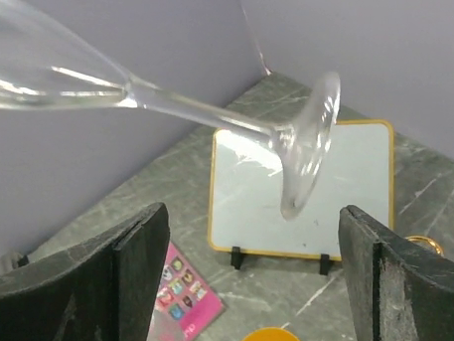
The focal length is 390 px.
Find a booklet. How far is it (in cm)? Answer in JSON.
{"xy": [187, 298], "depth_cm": 63.3}
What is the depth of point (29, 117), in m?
0.734
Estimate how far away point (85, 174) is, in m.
0.855
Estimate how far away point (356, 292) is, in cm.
11.8
